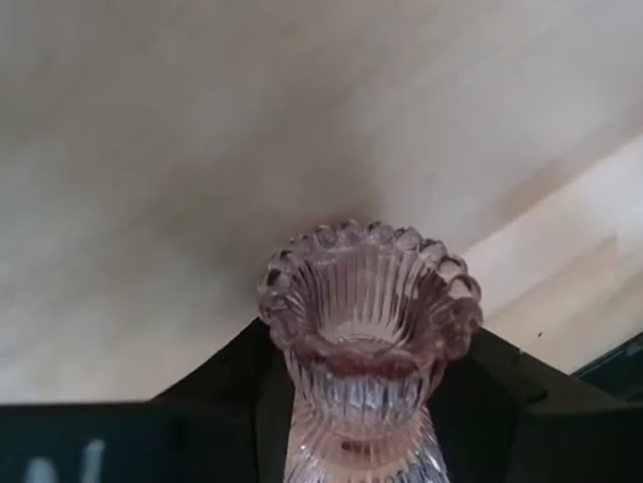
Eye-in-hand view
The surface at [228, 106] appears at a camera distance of 0.060 m.
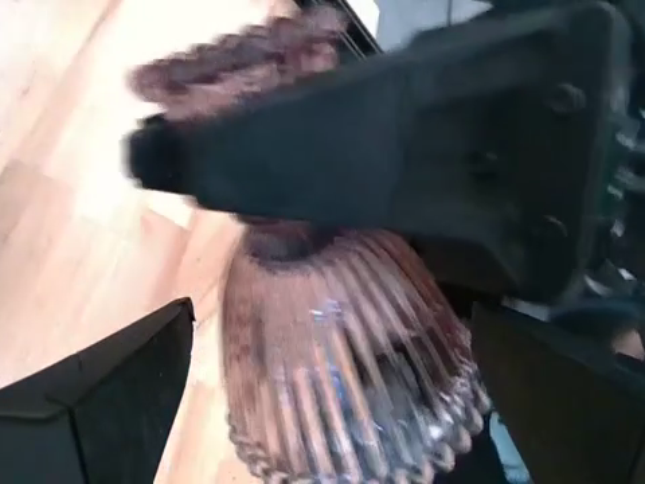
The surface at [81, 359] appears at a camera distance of 0.069 m.
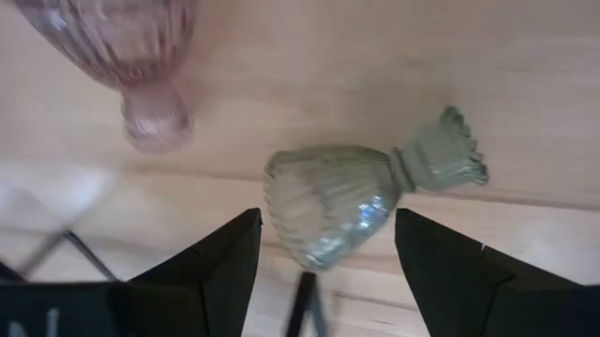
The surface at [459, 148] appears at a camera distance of 0.139 m.
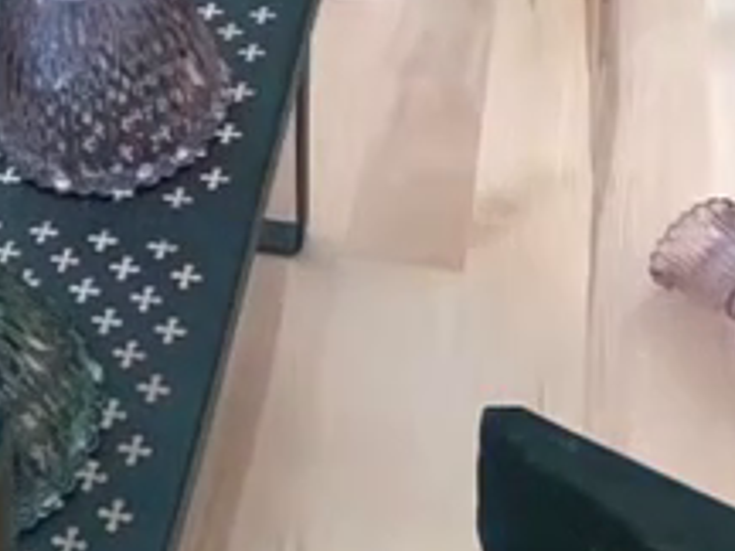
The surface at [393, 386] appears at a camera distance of 0.408 m.
